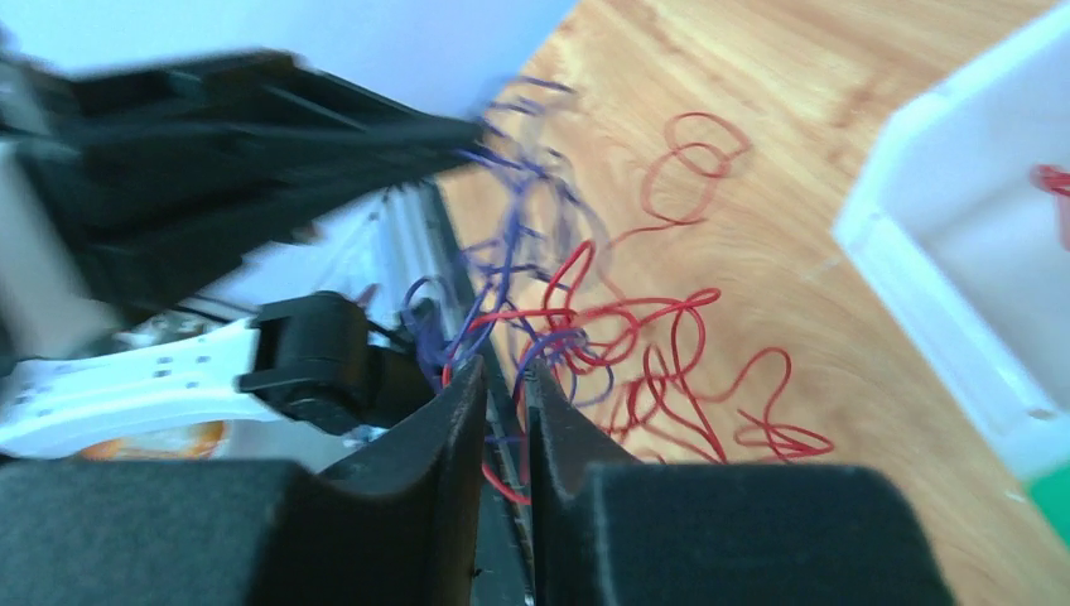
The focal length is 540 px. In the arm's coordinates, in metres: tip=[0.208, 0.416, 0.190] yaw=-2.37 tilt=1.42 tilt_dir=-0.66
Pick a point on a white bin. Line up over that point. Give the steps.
White bin: pixel (945, 226)
Where the gripper would land: (758, 471)
Offset right in the image ≈ 0.107 m
Offset up in the image ≈ 0.091 m
Image right, in the arm's axes = (cos(yaw), sin(yaw)) = (cos(-2.37), sin(-2.37)) = (-0.717, -0.697)
Image up, in the arm's axes = (-sin(yaw), cos(yaw)) = (0.697, -0.717)
Move = offset right * image right + offset up * image up = 0.107 * (-0.717, -0.697) + 0.091 * (0.697, -0.717) = (-0.013, -0.140) m
Target = tip + move = (0.208, 0.416) + (-0.013, -0.140) = (0.195, 0.276) m
Distance to move = sqrt((-0.013)^2 + (-0.140)^2) = 0.141 m
Already lined up (within 0.02 m)? 0.141 >= 0.02, so no
